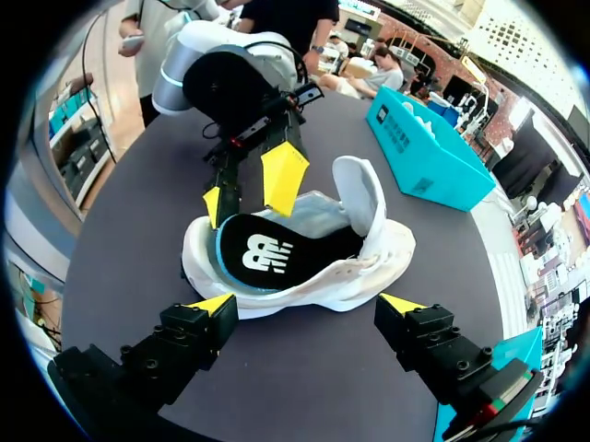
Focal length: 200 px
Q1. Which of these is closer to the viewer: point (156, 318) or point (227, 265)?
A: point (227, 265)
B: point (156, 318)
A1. A

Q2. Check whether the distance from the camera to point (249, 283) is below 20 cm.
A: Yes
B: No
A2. A

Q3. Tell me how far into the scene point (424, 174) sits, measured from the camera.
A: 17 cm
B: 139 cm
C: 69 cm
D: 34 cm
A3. D

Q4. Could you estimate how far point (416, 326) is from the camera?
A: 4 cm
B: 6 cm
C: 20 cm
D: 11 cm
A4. B

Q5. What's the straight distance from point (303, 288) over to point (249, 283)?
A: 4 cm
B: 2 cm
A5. A

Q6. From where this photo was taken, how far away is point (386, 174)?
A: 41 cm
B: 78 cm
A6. A

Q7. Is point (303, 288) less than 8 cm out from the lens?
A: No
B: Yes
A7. A

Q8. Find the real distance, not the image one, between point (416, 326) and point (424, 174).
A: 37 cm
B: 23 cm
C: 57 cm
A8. A

